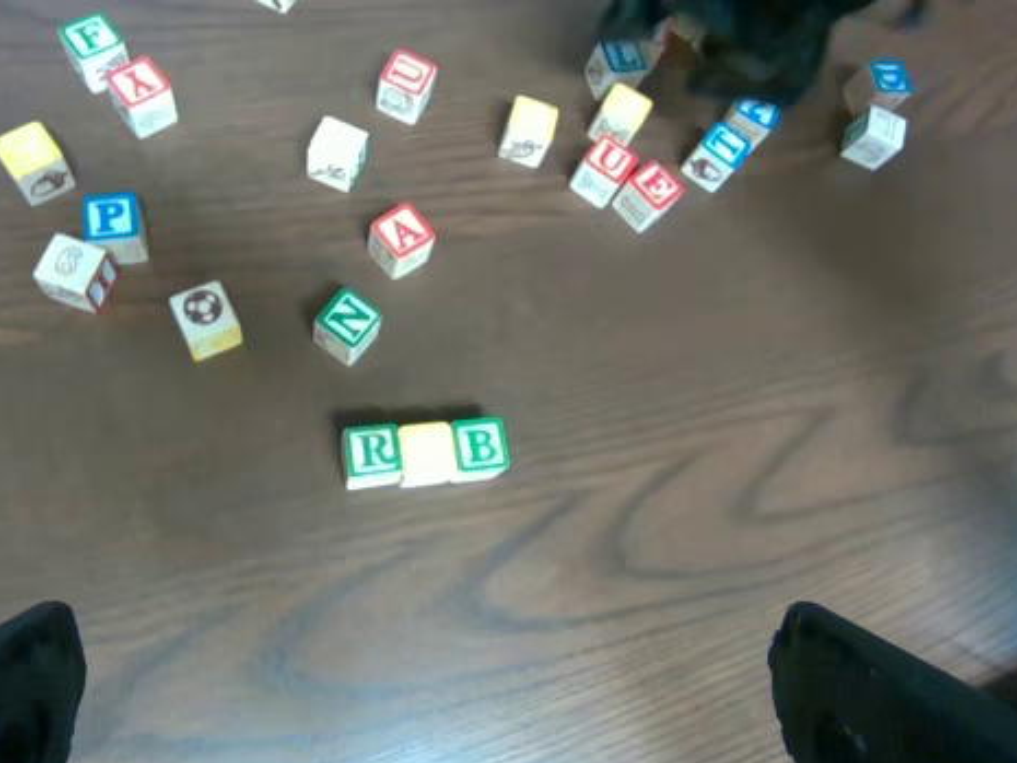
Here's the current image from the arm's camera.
the pale yellow cube at (427, 438) width (real)	0.030 m
the pale yellow-faced cube at (530, 132) distance from viewpoint	0.471 m
the pale yellow cube at (427, 438) depth value	0.397 m
